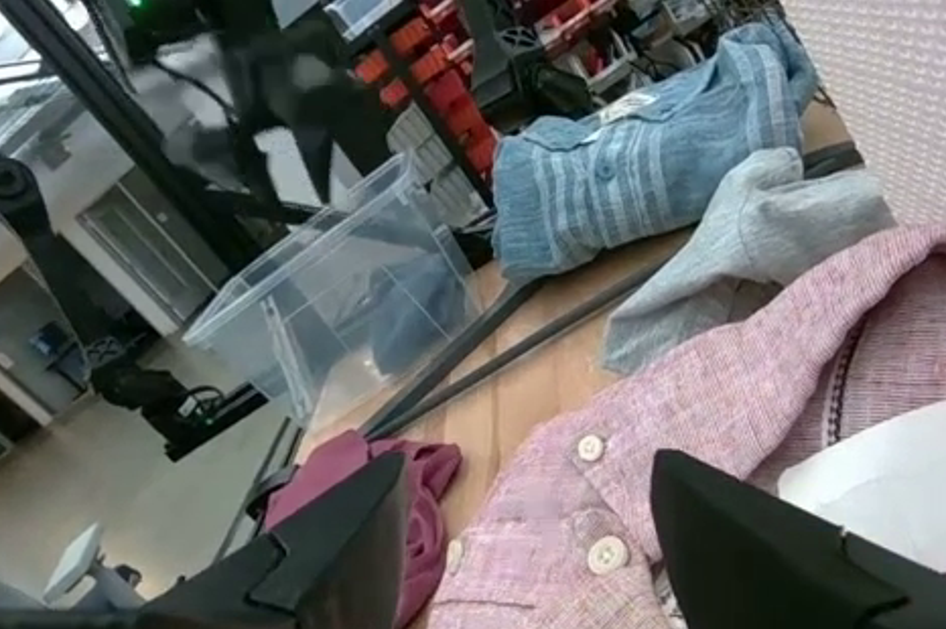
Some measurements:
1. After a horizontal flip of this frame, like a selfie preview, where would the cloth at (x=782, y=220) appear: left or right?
left
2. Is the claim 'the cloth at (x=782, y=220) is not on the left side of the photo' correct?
yes
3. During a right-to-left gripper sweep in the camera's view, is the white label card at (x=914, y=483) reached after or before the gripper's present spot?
before
